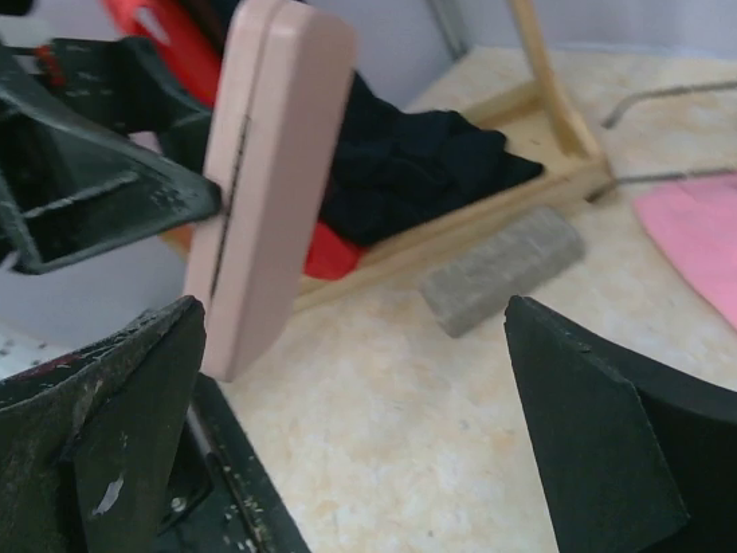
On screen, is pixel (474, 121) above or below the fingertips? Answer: Pixel (474, 121) appears above the fingertips in the image.
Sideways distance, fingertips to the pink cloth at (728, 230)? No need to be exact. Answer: 31 cm right.
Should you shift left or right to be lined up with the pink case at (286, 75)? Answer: Going by the photo, left.
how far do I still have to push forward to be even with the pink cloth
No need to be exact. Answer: About 21 cm along the axis.
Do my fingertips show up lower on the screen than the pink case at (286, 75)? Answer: Yes.
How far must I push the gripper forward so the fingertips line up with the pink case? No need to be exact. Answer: About 8 cm.
